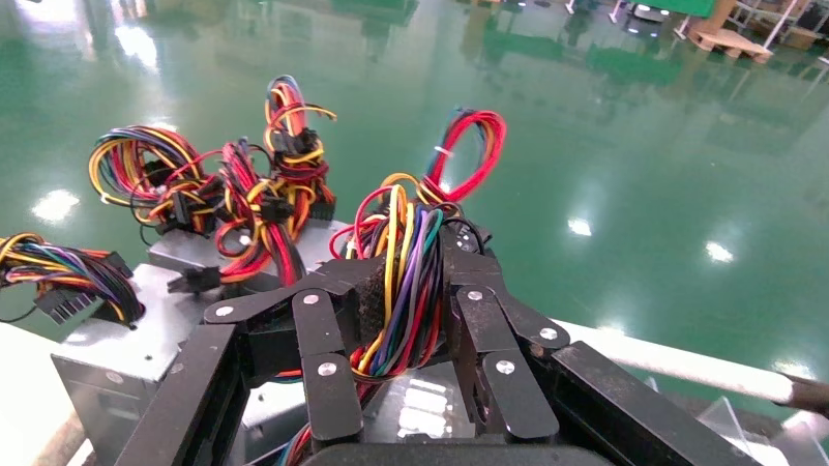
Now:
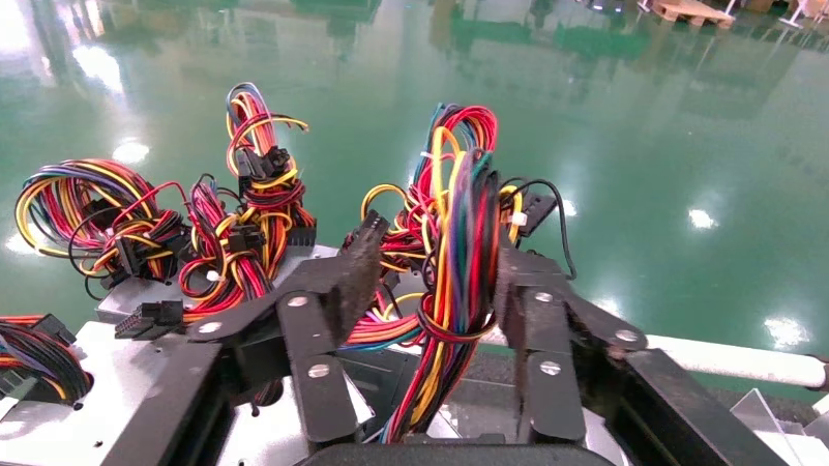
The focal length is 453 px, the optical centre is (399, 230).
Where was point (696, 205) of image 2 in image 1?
[713, 237]
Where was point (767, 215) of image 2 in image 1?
[782, 253]
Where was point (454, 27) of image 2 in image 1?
[487, 38]
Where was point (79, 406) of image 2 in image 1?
[134, 327]
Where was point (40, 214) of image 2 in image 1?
[106, 169]
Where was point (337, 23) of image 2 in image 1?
[372, 24]
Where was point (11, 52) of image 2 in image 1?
[60, 25]
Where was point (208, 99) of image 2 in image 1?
[240, 86]
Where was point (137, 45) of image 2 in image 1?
[176, 28]
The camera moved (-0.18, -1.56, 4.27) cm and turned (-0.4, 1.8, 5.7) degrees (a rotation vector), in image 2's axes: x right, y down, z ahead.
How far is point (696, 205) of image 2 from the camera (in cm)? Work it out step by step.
Match in image 1: (713, 237)
Lens distortion: small
Corrected for the turn = (713, 237) rotated by (0.4, -1.8, -5.7) degrees = (691, 204)
Parallax in x = 691 − 696 = -5 px, too small to triangulate
Depth by eye ≈ 213.7 cm
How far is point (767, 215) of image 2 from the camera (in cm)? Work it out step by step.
Match in image 1: (782, 253)
Lens distortion: small
Corrected for the turn = (782, 253) rotated by (0.4, -1.8, -5.7) degrees = (758, 213)
Parallax in x = 758 − 767 = -9 px, too small to triangulate
Depth by eye ≈ 211.1 cm
